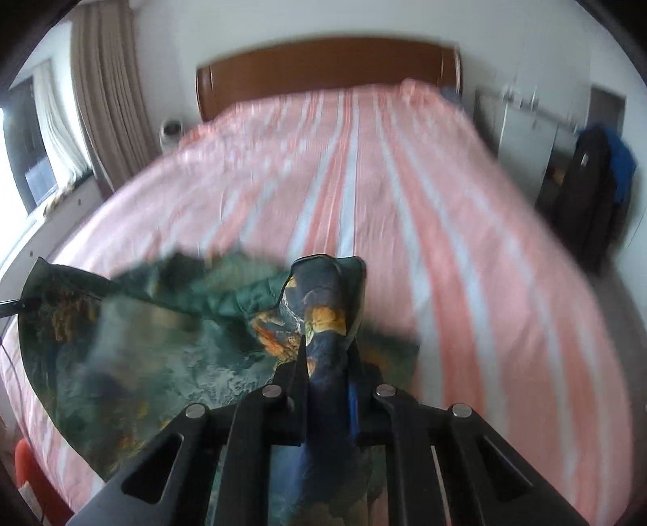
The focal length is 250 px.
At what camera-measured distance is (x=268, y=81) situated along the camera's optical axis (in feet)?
3.995

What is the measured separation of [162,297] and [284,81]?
158.1 cm

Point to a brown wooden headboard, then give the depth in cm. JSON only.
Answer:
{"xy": [324, 69], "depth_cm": 112.5}

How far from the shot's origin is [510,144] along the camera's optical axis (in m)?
0.958

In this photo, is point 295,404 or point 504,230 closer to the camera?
point 295,404

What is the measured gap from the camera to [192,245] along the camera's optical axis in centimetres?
44.7

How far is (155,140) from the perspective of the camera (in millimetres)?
1573

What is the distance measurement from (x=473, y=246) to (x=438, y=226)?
0.254 feet

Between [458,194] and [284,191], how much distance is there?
40.4cm

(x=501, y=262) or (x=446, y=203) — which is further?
(x=446, y=203)

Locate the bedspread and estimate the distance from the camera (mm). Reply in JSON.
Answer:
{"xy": [404, 202], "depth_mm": 469}

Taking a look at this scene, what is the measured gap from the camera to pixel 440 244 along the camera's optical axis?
37.9 cm

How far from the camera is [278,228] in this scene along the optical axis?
0.448m

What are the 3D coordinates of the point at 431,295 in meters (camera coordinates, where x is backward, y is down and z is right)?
(-0.310, 0.028, 0.144)

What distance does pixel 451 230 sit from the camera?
1.308 ft

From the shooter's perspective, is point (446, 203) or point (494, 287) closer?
point (494, 287)

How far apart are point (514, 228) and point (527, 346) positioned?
0.271m

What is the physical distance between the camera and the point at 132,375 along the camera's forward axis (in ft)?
0.698

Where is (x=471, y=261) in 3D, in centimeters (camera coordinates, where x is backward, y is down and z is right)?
(-34.1, -2.2, 23.3)
